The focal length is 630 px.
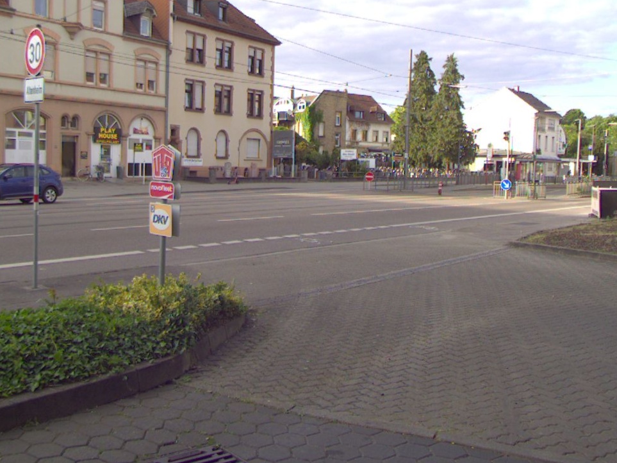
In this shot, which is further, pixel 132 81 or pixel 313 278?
pixel 132 81

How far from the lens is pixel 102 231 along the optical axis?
13960 mm

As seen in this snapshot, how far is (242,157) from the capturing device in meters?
51.1

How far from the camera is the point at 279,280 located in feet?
31.1

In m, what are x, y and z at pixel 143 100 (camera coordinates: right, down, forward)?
(-11.26, -8.59, 41.83)

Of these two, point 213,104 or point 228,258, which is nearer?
point 228,258

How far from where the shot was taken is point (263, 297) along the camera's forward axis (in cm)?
822

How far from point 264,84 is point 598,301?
46644 mm

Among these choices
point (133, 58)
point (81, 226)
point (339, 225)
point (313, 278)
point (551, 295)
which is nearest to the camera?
point (551, 295)

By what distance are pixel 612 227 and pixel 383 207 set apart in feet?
32.8

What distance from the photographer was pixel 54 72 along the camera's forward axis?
36.0m

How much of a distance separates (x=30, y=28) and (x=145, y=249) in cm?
526

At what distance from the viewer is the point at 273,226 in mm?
16775

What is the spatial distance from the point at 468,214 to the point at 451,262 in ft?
38.7

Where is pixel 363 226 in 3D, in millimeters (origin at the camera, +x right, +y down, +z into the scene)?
(1484, -151, 17747)

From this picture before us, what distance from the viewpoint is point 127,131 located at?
41165 millimetres

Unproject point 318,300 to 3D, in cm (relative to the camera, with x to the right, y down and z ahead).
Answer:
(11, 83, 808)

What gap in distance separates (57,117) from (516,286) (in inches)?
1324

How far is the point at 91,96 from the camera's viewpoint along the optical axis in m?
38.2

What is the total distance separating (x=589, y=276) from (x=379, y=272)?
3117 mm

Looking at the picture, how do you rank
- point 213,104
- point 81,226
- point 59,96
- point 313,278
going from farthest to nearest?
point 213,104 → point 59,96 → point 81,226 → point 313,278

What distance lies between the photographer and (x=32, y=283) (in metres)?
8.21
